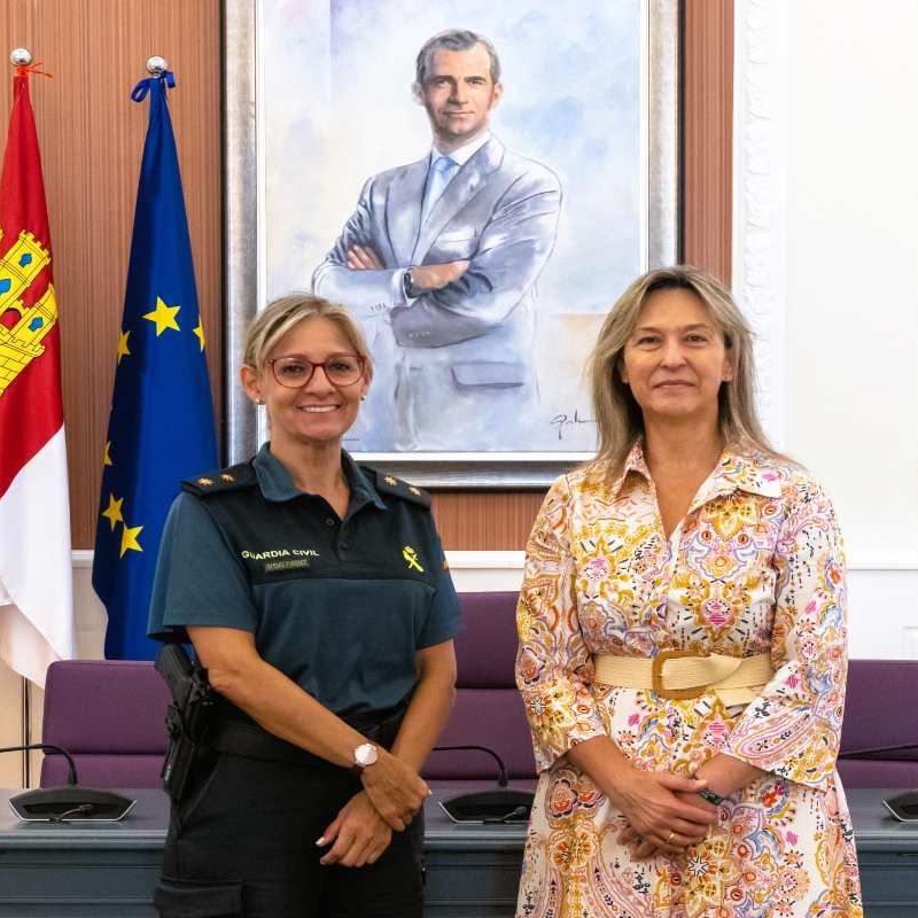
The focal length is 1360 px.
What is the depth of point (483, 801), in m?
2.240
